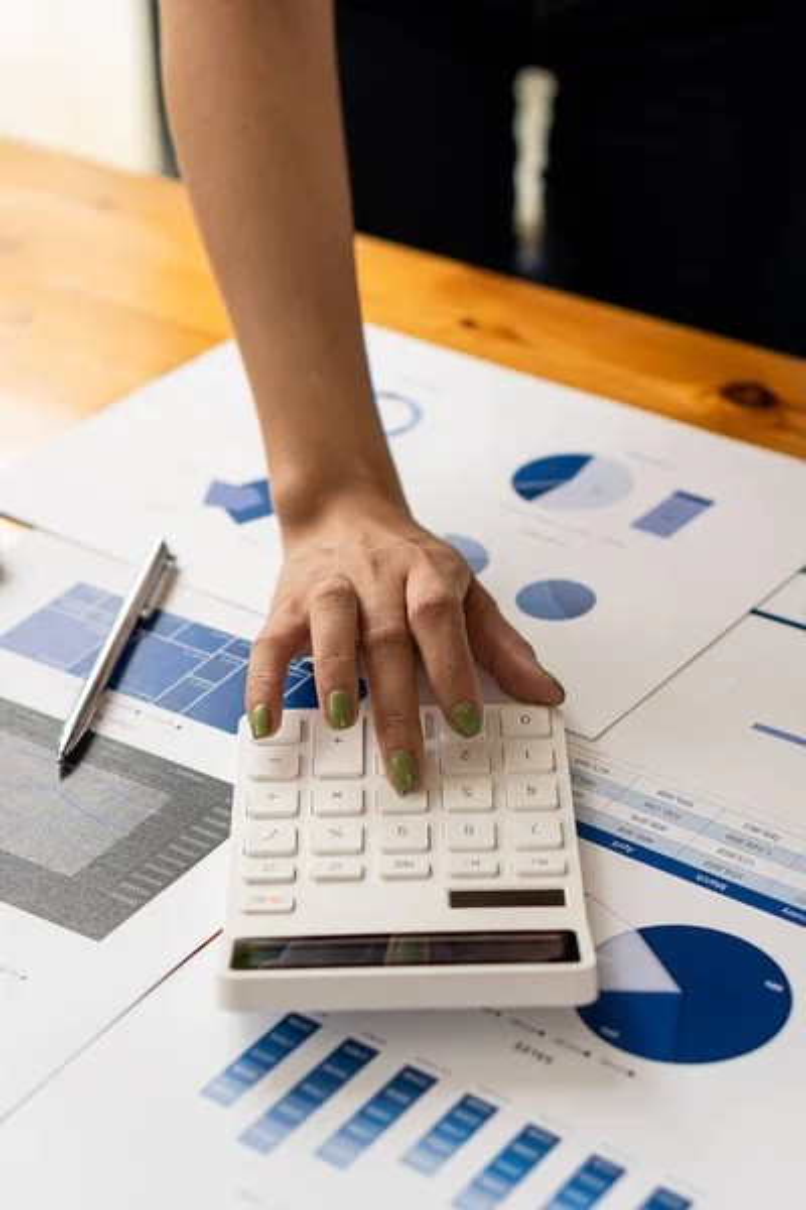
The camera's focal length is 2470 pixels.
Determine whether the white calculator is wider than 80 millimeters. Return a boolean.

true

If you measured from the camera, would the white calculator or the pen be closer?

the white calculator

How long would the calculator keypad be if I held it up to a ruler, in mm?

115 millimeters

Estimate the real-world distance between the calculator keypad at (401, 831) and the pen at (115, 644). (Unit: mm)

185 millimeters

